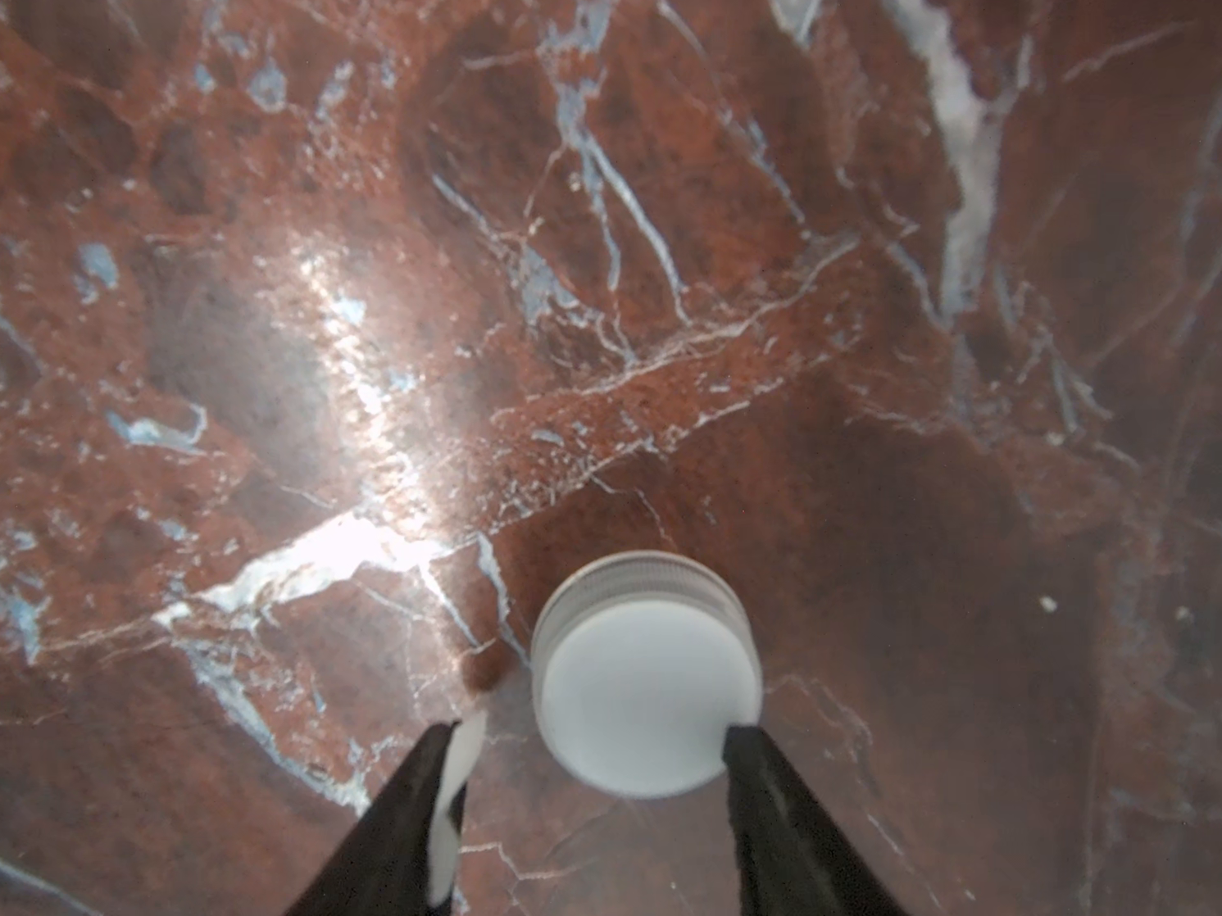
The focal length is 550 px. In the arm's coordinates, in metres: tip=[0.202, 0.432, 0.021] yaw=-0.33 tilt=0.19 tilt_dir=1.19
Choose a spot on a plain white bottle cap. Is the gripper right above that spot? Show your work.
Plain white bottle cap: at (642, 645)
Spot straight below the gripper: (592, 747)
Error right in the picture ≈ 0.008 m
Error up in the picture ≈ 0.020 m
Picture right, in the arm's axes = (cos(yaw), sin(yaw)) = (cos(-0.33), sin(-0.33)) = (0.946, -0.324)
Picture up, in the arm's axes = (-sin(yaw), cos(yaw)) = (0.324, 0.946)
Move = error right × picture right + error up × picture up = 0.008 × (0.946, -0.324) + 0.020 × (0.324, 0.946) = (0.014, 0.016) m
Target = tip + move = (0.202, 0.432) + (0.014, 0.016) = (0.216, 0.448) m
Length of the move = √(0.014² + 0.016²) = 0.021 m
Lined up (within 0.02 m)? 0.021 ≥ 0.02, so no
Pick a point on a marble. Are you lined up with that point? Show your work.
Marble: at (364, 276)
Spot straight below the gripper: (592, 747)
Error right in the picture ≈ -0.037 m
Error up in the picture ≈ 0.073 m
Picture right, in the arm's axes = (cos(yaw), sin(yaw)) = (cos(-0.33), sin(-0.33)) = (0.946, -0.324)
Picture up, in the arm's axes = (-sin(yaw), cos(yaw)) = (0.324, 0.946)
Move = error right × picture right + error up × picture up = -0.037 × (0.946, -0.324) + 0.073 × (0.324, 0.946) = (-0.011, 0.081) m
Target = tip + move = (0.202, 0.432) + (-0.011, 0.081) = (0.191, 0.513) m
Length of the move = √((-0.011)² + 0.081²) = 0.082 m
Lined up (within 0.02 m)? 0.082 ≥ 0.02, so no
